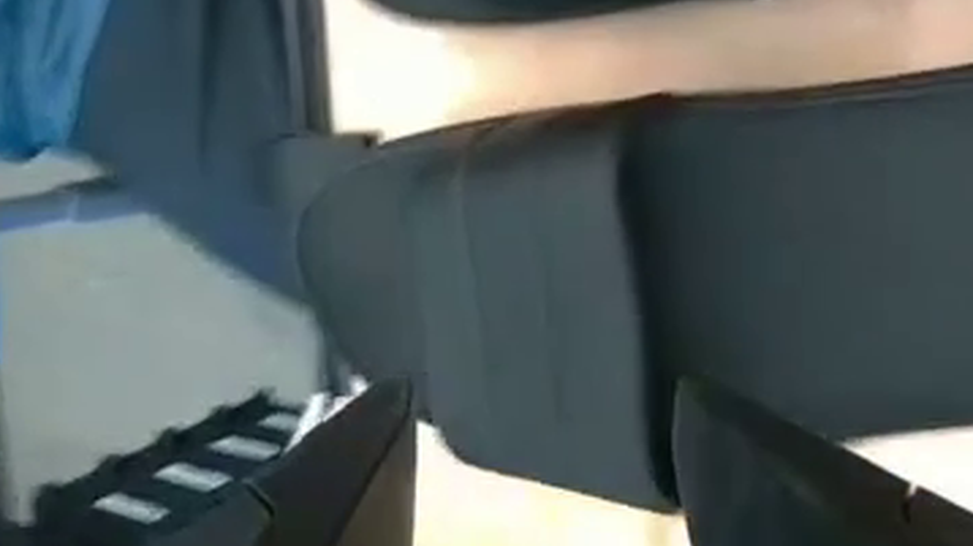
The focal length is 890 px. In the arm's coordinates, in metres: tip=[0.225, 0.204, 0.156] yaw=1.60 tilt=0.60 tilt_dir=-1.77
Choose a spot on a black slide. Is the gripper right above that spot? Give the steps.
Black slide: pixel (811, 256)
Where the gripper would land: (801, 230)
Offset right in the picture: about 0.003 m
Offset up in the picture: about -0.006 m
Picture right, in the arm's axes = (cos(yaw), sin(yaw)) = (cos(1.60), sin(1.60)) = (-0.029, 1.000)
Picture up, in the arm's axes = (-sin(yaw), cos(yaw)) = (-1.000, -0.029)
Move = offset right * picture right + offset up * picture up = 0.003 * (-0.029, 1.000) + (-0.006) * (-1.000, -0.029) = (0.006, 0.003) m
Target = tip + move = (0.225, 0.204) + (0.006, 0.003) = (0.231, 0.207) m
Distance to move = sqrt(0.006^2 + 0.003^2) = 0.007 m
Lined up (within 0.02 m)? 0.007 < 0.02, so yes
